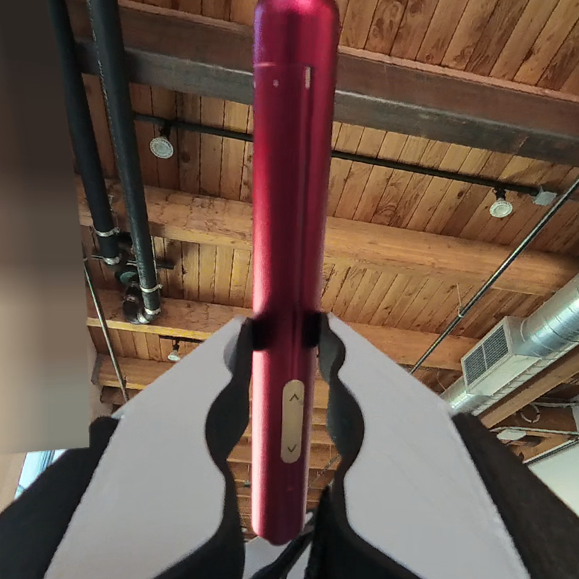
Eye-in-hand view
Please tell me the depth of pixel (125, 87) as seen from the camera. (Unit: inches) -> about 87.0 inches
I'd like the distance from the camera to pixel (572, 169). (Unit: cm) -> about 296.8 centimetres
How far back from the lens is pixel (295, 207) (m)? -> about 0.125 metres
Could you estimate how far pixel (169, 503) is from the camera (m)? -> about 0.071 metres
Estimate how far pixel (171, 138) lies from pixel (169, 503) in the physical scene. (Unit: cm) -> about 307.9 centimetres
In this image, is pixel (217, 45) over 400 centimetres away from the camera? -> no
